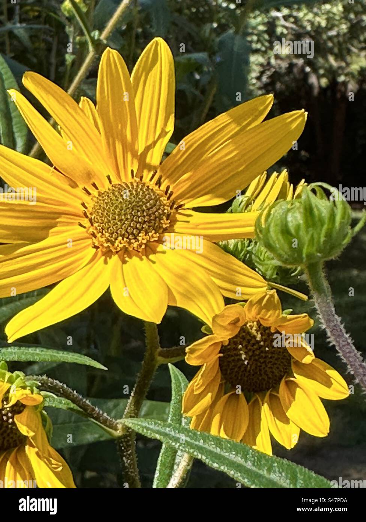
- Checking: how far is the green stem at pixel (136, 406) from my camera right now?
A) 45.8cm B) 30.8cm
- B
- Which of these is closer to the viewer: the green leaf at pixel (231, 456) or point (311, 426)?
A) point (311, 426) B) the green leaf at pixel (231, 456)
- B
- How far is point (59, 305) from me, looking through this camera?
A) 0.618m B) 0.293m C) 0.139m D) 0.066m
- B
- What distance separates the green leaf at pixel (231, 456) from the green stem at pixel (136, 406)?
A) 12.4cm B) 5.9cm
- B
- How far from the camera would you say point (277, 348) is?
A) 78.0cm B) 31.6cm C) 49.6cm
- B
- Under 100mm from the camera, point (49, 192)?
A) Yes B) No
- B
